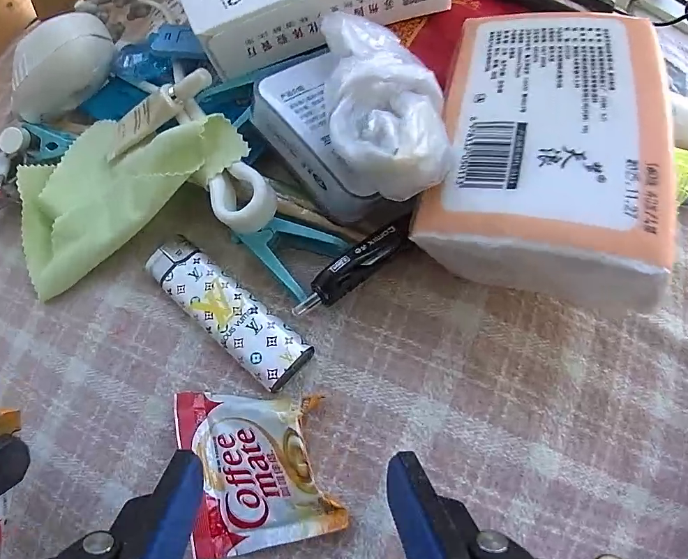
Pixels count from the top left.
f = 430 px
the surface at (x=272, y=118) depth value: 0.150 m
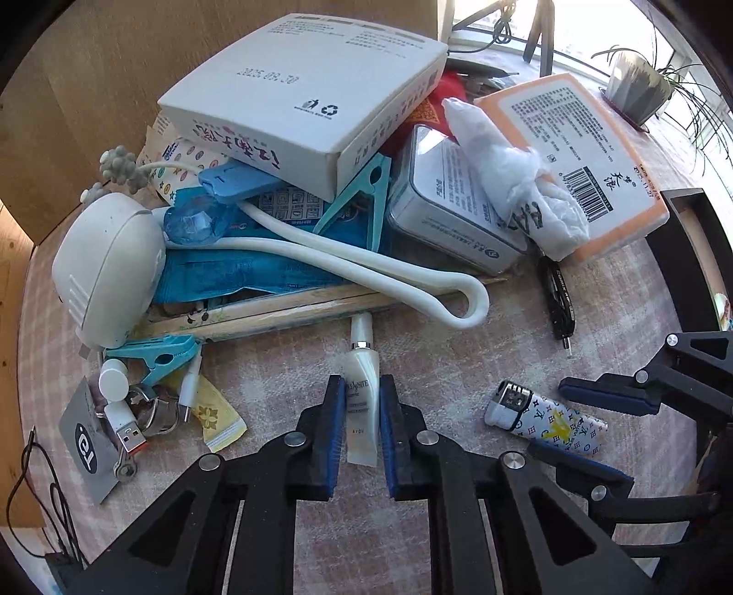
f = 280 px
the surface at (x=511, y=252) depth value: 0.120 m
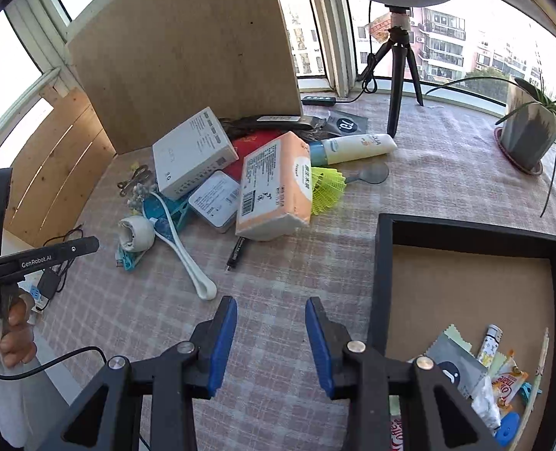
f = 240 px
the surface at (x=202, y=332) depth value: 0.086 m
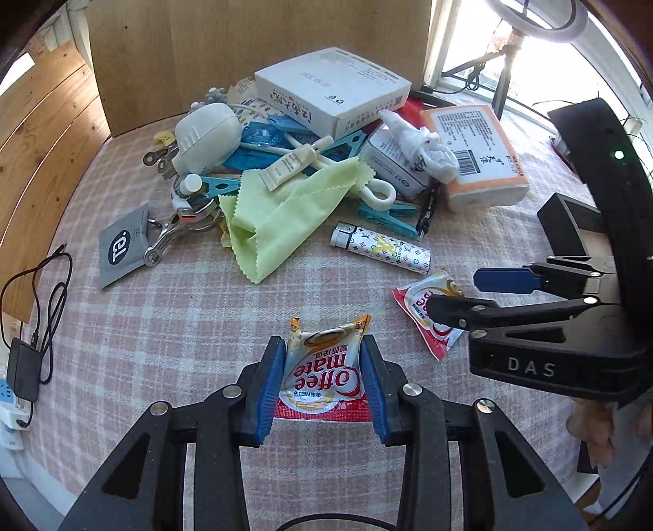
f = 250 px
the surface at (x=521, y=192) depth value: 0.142 m
